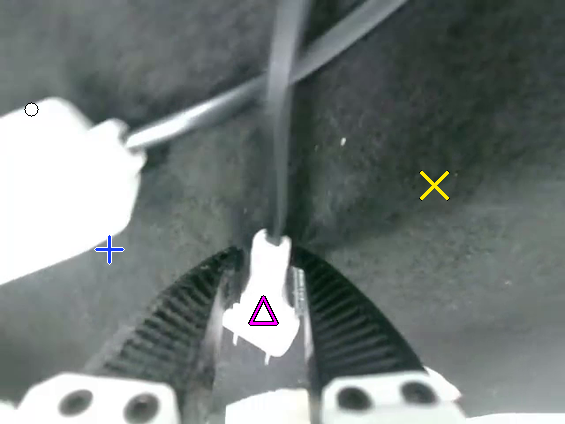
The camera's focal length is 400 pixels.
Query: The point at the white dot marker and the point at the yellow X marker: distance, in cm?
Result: approx. 9.8 centimeters
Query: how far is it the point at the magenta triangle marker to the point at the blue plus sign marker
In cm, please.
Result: approx. 5.1 centimeters
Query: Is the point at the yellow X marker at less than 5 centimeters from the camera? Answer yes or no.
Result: no
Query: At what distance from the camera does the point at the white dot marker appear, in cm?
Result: approx. 8.6 centimeters
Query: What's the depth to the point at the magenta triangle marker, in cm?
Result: approx. 12.4 centimeters
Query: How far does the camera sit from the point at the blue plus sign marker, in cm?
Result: approx. 12.5 centimeters
